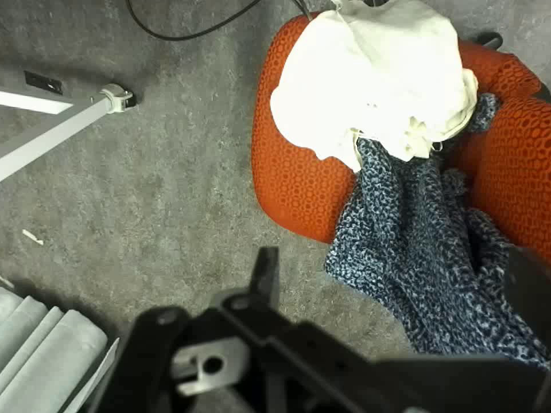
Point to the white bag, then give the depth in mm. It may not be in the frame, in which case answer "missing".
(369, 86), 708 mm
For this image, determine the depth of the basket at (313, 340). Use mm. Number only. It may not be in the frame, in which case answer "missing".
missing
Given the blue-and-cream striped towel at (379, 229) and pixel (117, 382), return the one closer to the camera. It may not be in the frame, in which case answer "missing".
missing
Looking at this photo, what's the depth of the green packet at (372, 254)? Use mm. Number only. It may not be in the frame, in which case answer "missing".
missing
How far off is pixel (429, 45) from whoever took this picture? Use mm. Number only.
716
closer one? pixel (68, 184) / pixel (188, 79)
pixel (188, 79)
